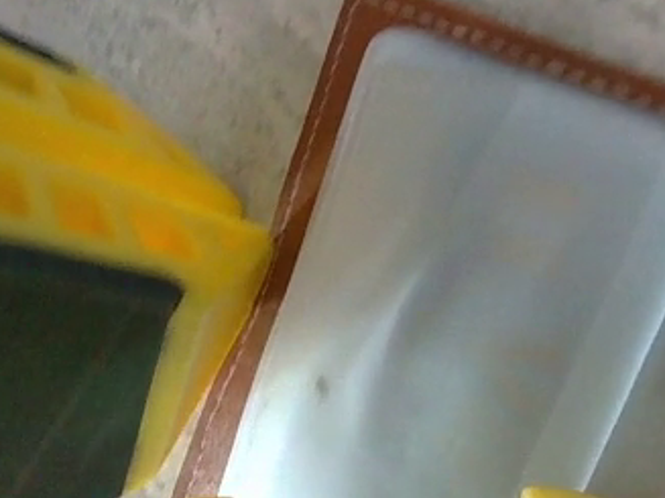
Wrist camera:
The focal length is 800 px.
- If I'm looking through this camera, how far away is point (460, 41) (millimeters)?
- I'd estimate 111 millimeters.
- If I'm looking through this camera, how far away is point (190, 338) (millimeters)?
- I'd estimate 99 millimeters.
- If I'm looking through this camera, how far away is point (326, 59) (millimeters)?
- I'd estimate 124 millimeters.
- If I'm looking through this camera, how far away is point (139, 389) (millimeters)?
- I'd estimate 99 millimeters.
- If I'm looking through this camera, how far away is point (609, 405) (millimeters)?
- I'd estimate 94 millimeters.
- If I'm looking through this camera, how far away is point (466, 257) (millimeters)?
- I'd estimate 100 millimeters.
